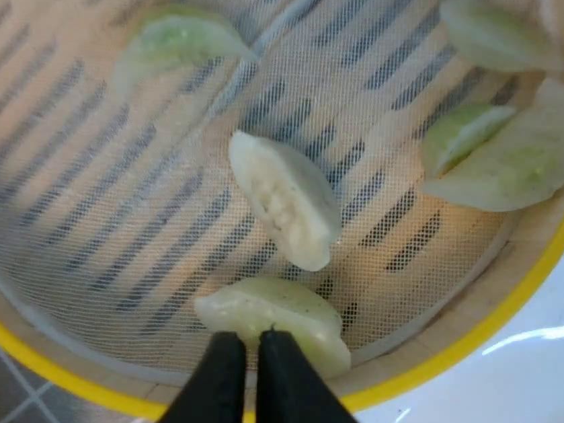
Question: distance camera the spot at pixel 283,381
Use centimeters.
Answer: Maybe 9.3 centimeters.

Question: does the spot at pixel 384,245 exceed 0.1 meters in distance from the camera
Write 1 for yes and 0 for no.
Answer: 1

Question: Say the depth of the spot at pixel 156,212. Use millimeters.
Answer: 244 millimeters from the camera.

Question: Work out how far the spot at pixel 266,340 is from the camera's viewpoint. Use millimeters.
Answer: 108 millimeters.

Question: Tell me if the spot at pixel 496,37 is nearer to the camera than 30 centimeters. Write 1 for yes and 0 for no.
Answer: 1

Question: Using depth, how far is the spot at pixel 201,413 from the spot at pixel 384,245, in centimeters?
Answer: Just about 16.8 centimeters.

